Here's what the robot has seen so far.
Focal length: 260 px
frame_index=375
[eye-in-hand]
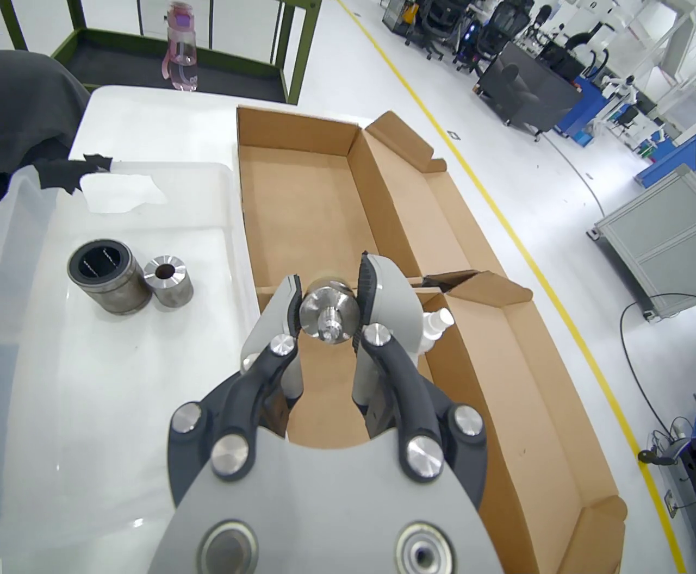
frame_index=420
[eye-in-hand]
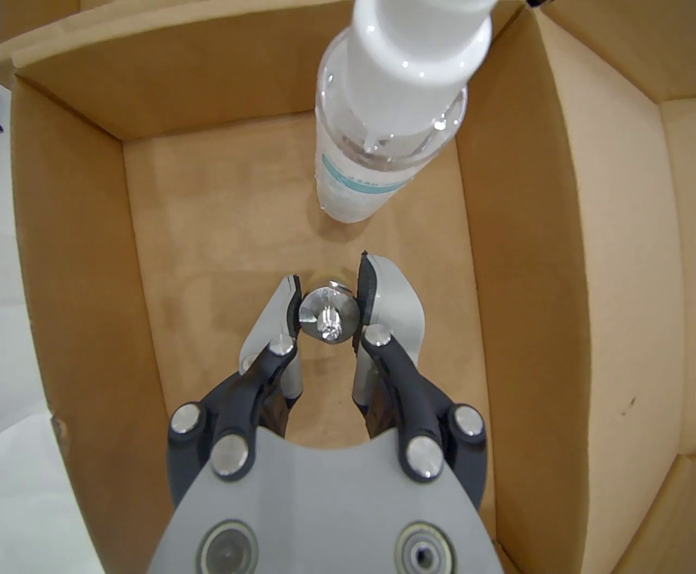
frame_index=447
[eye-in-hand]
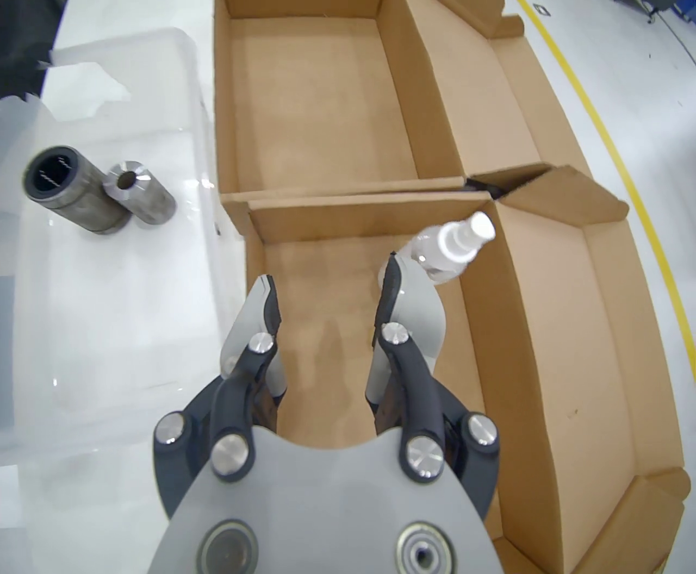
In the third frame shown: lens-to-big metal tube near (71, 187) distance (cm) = 19.0
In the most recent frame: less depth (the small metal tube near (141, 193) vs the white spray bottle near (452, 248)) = white spray bottle
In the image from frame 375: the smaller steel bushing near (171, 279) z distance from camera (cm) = 26.1
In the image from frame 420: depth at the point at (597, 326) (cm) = 10.4
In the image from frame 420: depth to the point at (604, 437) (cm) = 11.1
